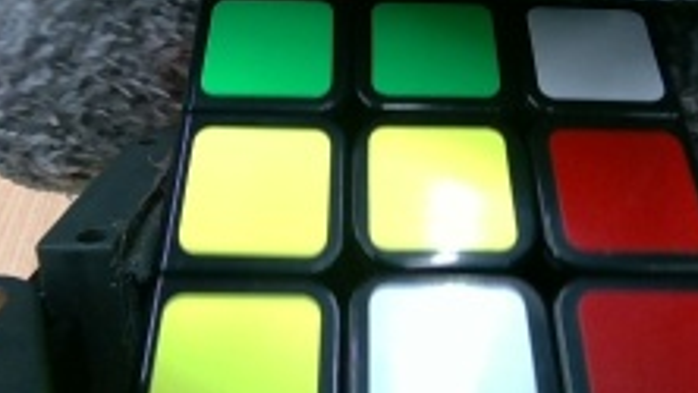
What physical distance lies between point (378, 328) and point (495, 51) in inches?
1.56

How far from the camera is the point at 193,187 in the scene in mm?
78

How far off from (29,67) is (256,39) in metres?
0.044

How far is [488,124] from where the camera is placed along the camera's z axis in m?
0.081

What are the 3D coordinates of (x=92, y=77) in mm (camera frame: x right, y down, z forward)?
(-41, -19, 111)

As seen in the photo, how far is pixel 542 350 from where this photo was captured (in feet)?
0.219

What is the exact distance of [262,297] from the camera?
0.071 m

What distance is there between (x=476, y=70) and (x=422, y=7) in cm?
1.2

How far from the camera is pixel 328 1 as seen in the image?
9.2 centimetres

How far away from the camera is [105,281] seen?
72mm

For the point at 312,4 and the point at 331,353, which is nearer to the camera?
the point at 331,353

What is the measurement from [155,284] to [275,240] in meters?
0.013

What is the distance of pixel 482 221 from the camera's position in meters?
0.075

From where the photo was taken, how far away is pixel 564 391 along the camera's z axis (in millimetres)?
65

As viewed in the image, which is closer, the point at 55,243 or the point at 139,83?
the point at 55,243

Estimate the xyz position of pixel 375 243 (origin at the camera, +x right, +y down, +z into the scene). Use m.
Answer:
(0.003, 0.005, 0.074)

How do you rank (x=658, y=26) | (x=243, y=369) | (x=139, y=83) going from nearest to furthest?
(x=243, y=369) → (x=658, y=26) → (x=139, y=83)

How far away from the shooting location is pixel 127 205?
0.080m

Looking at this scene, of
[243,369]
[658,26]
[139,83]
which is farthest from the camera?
[139,83]

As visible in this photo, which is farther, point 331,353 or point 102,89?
point 102,89

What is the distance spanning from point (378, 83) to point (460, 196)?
1.8 centimetres

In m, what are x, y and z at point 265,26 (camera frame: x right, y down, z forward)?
(-0.011, -0.022, 0.090)

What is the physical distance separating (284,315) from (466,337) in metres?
0.018
